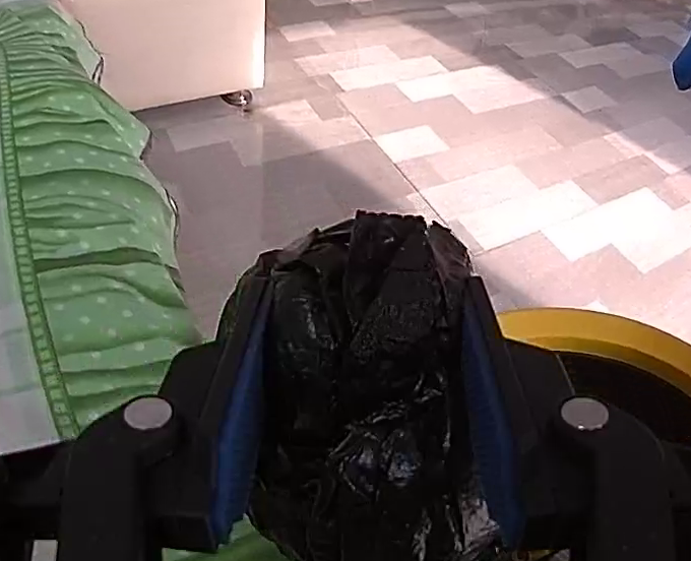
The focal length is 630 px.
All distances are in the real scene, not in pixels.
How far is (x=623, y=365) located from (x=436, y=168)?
1.027m

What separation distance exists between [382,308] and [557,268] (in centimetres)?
111.3

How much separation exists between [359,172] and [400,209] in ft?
0.459

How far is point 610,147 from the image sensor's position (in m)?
1.449

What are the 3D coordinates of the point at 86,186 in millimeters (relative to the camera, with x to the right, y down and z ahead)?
(-202, -66, 455)

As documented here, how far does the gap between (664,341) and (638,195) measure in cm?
110.8

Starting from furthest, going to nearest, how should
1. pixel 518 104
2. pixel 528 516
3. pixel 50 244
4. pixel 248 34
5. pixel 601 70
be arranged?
pixel 601 70 → pixel 518 104 → pixel 248 34 → pixel 50 244 → pixel 528 516

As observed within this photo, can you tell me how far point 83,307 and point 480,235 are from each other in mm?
939

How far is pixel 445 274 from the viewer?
120mm

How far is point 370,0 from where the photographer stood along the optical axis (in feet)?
6.305

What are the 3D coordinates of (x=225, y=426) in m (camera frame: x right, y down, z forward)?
(-0.017, 0.021, 0.086)

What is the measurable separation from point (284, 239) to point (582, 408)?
1093mm

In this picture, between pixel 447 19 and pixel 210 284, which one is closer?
pixel 210 284

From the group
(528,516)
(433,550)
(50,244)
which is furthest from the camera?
(50,244)

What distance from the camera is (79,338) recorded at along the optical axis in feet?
1.196

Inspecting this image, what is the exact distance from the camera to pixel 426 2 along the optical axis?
1965mm

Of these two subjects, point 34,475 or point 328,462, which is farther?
point 328,462

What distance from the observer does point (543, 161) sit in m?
1.388

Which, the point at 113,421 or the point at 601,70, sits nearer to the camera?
the point at 113,421

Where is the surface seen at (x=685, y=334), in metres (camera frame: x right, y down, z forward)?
(0.628, 0.131, 1.050)

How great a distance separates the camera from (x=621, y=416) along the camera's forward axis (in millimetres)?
82

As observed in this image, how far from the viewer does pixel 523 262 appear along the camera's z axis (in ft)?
3.805

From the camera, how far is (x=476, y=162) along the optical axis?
4.489 feet
